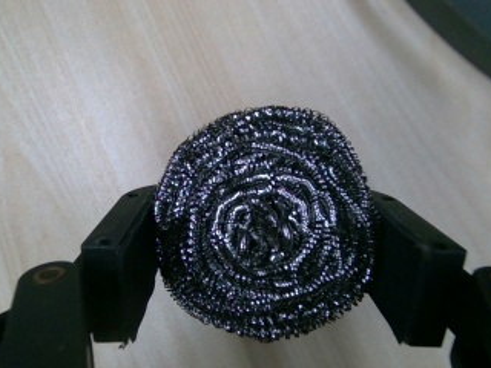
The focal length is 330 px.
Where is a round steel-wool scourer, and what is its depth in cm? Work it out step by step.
Location: (266, 212)
Edge pixels: (240, 112), (288, 336)
Span in the image = sqrt((288 - 240)^2 + (336 - 112)^2) = 229 px
True span ≈ 4.9 cm
Depth = focal length * true span / span in the image = 330 * 4.9 / 229 = 7.1 cm
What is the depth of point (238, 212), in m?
0.07
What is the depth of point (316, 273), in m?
0.07
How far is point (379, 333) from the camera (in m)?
0.12
